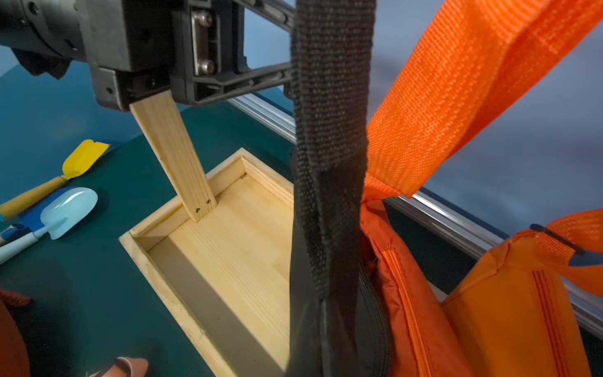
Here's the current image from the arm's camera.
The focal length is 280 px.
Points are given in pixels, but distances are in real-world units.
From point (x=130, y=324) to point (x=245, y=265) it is 170 millimeters.
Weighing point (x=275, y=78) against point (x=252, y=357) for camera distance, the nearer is point (x=275, y=78).
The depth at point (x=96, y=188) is 570 millimeters.
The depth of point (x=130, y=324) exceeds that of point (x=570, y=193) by 111 millimeters.
